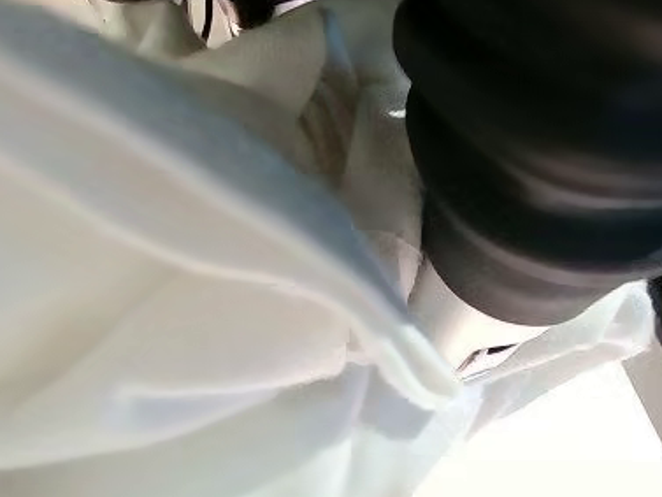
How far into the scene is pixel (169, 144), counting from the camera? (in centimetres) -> 9.1 cm.
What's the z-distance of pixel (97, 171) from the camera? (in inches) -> 3.5 in.
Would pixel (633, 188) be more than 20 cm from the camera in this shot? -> No.
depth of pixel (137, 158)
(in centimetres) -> 9.1 cm.
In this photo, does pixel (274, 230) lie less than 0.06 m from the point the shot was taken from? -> No.
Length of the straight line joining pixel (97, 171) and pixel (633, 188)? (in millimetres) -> 88 mm.
